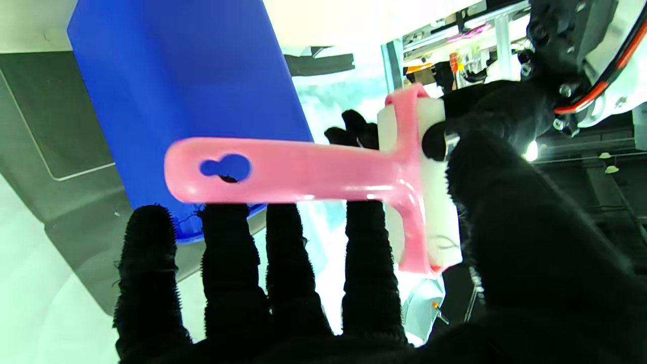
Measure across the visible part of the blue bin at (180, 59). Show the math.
Real size ~ 22.9 cm
Edge pixels: (104, 133), (285, 65)
Size in the image = sqrt((285 - 104)**2 + (133 - 65)**2) = 193 px
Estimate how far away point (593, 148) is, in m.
3.884
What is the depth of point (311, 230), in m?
0.700
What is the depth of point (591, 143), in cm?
392.5
